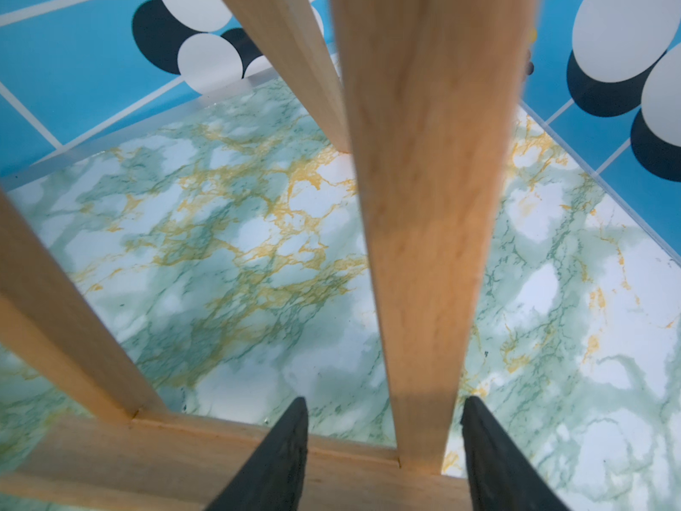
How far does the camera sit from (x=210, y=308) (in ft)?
0.691

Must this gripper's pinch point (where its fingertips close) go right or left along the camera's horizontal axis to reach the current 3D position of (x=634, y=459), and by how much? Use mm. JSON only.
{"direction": "right", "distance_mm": 164}

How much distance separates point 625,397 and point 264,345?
0.238 meters

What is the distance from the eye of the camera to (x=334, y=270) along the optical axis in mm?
212

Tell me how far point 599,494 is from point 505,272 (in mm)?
132

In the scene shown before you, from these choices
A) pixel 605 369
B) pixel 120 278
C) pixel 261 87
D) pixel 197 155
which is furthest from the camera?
pixel 261 87

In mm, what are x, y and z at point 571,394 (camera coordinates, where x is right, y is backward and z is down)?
(150, -168, 84)

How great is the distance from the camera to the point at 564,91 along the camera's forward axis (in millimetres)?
265

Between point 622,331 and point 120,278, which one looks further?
point 120,278

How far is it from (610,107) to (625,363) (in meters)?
0.216

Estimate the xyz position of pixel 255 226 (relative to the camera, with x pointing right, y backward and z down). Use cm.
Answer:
(-6.4, -23.1, -2.1)

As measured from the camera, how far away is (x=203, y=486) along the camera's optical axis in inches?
4.61

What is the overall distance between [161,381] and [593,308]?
29.7 cm

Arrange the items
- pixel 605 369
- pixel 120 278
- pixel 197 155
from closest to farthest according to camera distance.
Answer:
pixel 605 369 < pixel 120 278 < pixel 197 155

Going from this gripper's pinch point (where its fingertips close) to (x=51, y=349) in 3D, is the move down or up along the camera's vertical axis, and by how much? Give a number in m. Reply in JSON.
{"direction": "up", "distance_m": 0.022}

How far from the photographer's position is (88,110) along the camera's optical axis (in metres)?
0.267

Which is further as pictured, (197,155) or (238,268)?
(197,155)

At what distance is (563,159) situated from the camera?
0.760 feet

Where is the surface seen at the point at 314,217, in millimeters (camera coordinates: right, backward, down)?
(-18, -229, -28)

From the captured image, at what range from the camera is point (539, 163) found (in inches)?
9.14

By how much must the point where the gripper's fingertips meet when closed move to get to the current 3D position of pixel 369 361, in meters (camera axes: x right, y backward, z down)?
(0.007, -0.093, 0.016)

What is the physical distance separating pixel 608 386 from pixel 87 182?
0.410 m

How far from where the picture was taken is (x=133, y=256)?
0.230 metres

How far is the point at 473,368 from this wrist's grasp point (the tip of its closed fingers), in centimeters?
11.5

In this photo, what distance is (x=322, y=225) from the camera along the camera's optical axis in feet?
0.742

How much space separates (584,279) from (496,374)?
100mm

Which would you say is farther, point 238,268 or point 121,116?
point 121,116
